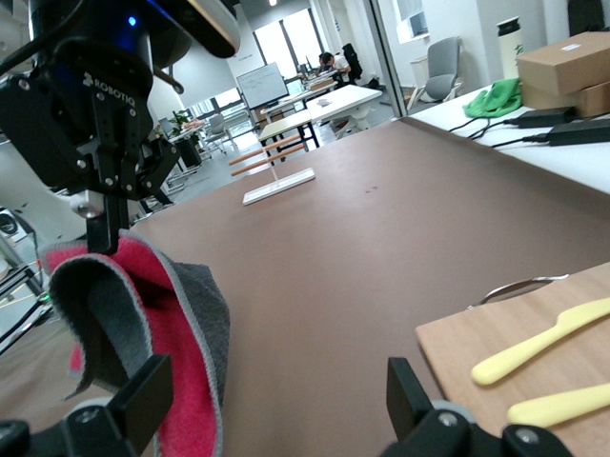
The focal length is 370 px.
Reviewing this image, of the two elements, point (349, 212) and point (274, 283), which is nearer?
point (274, 283)

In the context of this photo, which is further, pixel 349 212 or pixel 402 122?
pixel 402 122

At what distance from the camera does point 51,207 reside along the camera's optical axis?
82.4cm

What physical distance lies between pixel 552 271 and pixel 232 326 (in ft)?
1.433

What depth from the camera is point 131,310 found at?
27.2cm

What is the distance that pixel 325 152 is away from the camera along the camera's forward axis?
1388mm

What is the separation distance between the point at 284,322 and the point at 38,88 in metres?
0.389

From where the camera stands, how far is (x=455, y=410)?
108mm

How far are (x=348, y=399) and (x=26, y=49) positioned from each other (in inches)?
15.78

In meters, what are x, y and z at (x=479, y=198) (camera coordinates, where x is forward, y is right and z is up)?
(0.638, 0.300, 0.055)

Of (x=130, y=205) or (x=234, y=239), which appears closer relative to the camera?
(x=130, y=205)

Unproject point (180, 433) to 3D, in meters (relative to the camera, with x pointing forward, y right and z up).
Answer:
(0.281, -0.098, -0.157)

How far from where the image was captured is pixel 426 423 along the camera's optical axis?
10.3 centimetres

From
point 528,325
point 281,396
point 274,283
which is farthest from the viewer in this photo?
point 274,283

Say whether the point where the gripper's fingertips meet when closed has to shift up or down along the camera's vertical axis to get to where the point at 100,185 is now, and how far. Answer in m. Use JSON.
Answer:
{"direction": "up", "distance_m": 0.094}

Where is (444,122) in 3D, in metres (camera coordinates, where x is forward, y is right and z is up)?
(1.159, 0.433, 0.340)

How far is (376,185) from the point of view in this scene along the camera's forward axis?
883mm

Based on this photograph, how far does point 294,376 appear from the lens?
0.425 m

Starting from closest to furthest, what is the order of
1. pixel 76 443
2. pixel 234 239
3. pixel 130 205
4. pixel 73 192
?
pixel 76 443 → pixel 73 192 → pixel 130 205 → pixel 234 239

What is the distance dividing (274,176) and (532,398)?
1.131 m

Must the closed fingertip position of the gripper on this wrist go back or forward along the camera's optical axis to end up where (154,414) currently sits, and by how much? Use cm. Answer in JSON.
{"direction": "back", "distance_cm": 3.1}

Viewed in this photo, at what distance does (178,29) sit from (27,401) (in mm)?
623

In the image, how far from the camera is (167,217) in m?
1.409

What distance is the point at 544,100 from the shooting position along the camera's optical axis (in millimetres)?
890

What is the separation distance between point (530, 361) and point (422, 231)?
1.024 ft

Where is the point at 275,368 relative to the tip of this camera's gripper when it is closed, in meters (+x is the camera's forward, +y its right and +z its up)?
(0.284, -0.027, -0.109)

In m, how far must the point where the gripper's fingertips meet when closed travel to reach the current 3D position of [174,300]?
0.170
